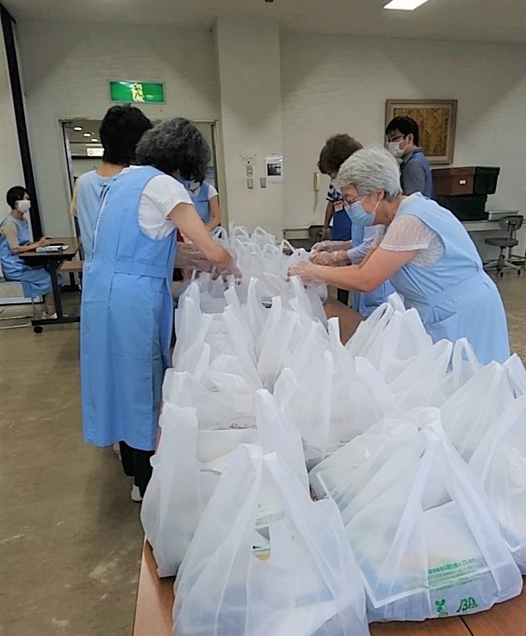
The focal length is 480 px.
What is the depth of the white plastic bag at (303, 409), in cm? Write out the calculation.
Edges: (313, 360), (310, 468)
Physical size ~ 20.8 cm
Size in the image = sqrt((313 - 310)**2 + (468 - 360)**2) = 108 px
Distance from the camera = focal length * physical size / size in the image = 480 * 20.8 / 108 = 92.4 cm
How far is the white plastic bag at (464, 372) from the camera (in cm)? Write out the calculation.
Edges: (442, 390), (477, 359)
Physical size ~ 9.9 cm
Size in the image = sqrt((477 - 442)**2 + (390 - 359)**2) = 47 px
Distance from the camera = focal length * physical size / size in the image = 480 * 9.9 / 47 = 101.1 cm
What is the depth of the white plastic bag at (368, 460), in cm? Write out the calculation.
Edges: (402, 412), (318, 498)
Physical size ~ 19.9 cm
Size in the image = sqrt((402 - 318)**2 + (498 - 412)**2) = 120 px
Distance from the camera = focal length * physical size / size in the image = 480 * 19.9 / 120 = 79.6 cm
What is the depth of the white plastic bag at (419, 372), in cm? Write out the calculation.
Edges: (453, 345), (395, 403)
Physical size ~ 16.8 cm
Size in the image = sqrt((453 - 395)**2 + (403 - 345)**2) = 82 px
Distance from the camera = focal length * physical size / size in the image = 480 * 16.8 / 82 = 98.3 cm
